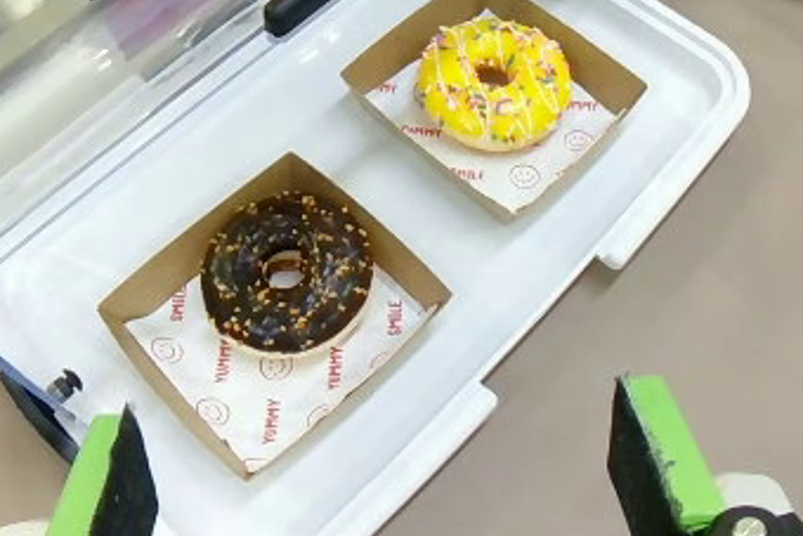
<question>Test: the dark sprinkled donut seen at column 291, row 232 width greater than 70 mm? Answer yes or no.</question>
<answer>yes</answer>
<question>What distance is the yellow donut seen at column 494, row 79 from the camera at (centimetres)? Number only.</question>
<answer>52.0</answer>
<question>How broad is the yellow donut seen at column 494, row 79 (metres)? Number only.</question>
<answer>0.094</answer>
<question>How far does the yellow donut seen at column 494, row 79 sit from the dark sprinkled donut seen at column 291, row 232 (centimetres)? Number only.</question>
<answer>16.0</answer>
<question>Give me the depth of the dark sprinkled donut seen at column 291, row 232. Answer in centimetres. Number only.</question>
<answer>46.3</answer>
